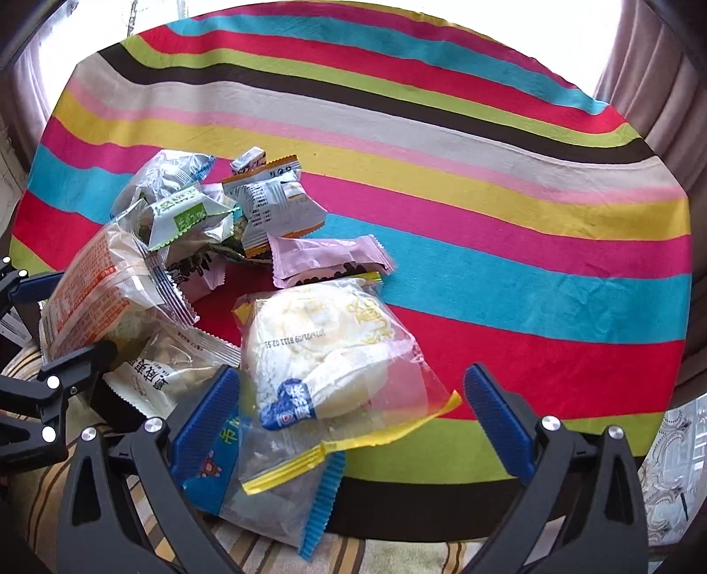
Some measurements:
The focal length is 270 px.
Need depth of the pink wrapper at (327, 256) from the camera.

Roughly 154 mm

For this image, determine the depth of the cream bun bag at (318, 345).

Roughly 110 mm

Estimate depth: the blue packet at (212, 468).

Roughly 90 mm

